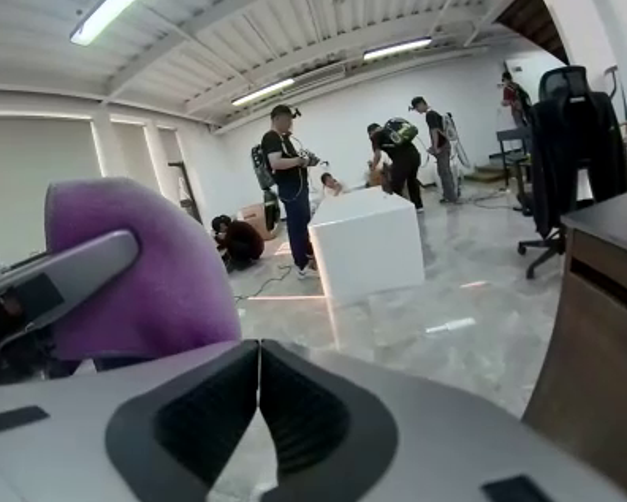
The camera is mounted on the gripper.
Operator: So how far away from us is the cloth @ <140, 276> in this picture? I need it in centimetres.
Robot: about 12.5 cm
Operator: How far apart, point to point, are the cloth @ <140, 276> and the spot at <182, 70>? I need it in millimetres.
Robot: about 3836 mm
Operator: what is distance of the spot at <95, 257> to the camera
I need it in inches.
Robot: about 3.9 in
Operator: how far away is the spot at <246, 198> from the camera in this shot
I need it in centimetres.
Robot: about 485.7 cm
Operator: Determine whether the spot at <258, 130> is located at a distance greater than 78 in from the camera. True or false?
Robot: true
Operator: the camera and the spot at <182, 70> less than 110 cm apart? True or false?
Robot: false
